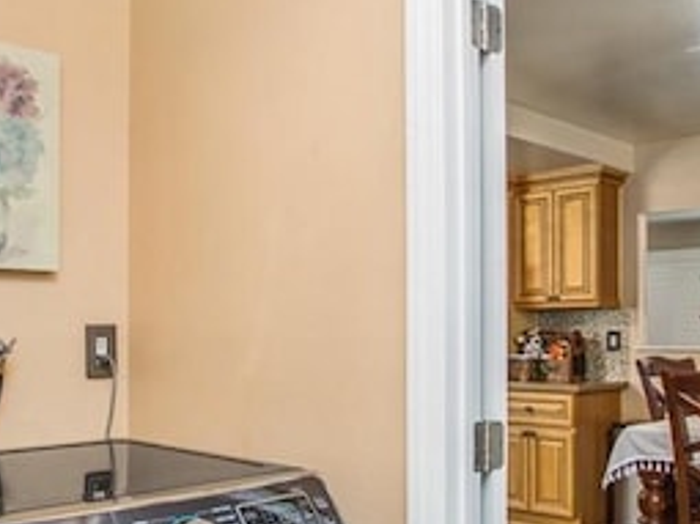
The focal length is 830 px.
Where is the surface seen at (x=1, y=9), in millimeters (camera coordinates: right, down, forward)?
(-805, -573, 1954)

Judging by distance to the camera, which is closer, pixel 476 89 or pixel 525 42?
pixel 476 89

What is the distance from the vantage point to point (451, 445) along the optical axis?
141cm

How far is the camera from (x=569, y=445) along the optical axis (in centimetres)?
492

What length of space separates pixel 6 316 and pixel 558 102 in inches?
145

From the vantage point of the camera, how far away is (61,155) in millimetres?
2032

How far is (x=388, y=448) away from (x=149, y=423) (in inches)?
30.7

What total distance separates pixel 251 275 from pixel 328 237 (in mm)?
234

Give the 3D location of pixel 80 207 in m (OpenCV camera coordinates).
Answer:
(-0.67, -0.13, 2.06)

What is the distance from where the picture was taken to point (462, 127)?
1.48 m

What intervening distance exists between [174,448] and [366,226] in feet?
2.31

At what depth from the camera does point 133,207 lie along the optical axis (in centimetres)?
213

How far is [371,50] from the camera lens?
1603 millimetres

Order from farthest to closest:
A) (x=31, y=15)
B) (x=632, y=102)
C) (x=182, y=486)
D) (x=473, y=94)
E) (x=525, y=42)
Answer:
(x=632, y=102)
(x=525, y=42)
(x=31, y=15)
(x=473, y=94)
(x=182, y=486)

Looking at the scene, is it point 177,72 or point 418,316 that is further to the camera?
point 177,72

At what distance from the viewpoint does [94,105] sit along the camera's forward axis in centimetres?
211

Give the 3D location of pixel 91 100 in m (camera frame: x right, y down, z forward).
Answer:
(-0.65, -0.40, 2.11)

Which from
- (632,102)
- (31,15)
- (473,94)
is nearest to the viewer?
(473,94)

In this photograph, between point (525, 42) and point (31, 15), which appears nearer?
point (31, 15)

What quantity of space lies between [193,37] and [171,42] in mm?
88

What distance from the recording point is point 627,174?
5732mm

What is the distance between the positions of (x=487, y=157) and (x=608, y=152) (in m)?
4.37

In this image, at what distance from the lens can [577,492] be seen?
193 inches
